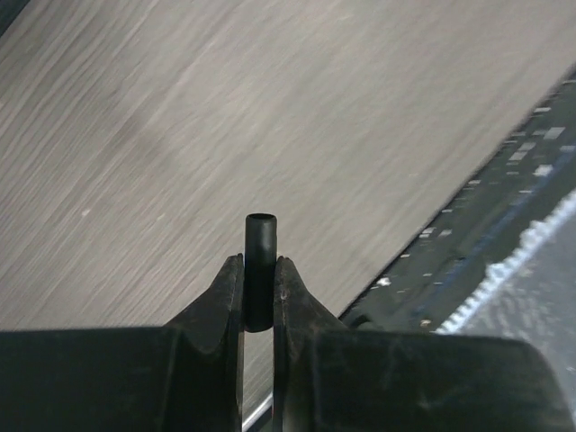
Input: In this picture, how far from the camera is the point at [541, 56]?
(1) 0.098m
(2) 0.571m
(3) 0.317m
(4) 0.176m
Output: 3
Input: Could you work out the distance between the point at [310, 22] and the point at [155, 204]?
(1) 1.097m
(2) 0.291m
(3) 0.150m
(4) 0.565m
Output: 3
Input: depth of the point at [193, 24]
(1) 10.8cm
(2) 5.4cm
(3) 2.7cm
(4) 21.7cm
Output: 4
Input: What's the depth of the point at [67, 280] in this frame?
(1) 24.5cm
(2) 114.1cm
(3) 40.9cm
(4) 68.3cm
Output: 1
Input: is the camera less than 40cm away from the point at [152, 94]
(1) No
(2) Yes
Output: 2
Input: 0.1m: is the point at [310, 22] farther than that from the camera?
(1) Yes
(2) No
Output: 1
